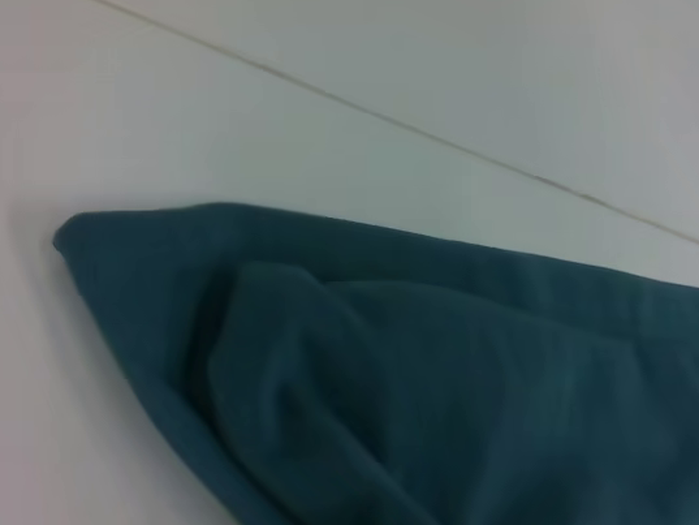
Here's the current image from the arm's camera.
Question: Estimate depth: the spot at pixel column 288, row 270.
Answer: 0.251 m

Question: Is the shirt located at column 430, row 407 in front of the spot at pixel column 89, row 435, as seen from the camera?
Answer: no

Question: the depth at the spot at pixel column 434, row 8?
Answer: 0.399 m

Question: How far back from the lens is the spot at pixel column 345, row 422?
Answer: 0.237 m

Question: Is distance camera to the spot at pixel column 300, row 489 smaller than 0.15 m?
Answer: no

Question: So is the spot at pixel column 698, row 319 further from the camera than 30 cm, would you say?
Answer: yes

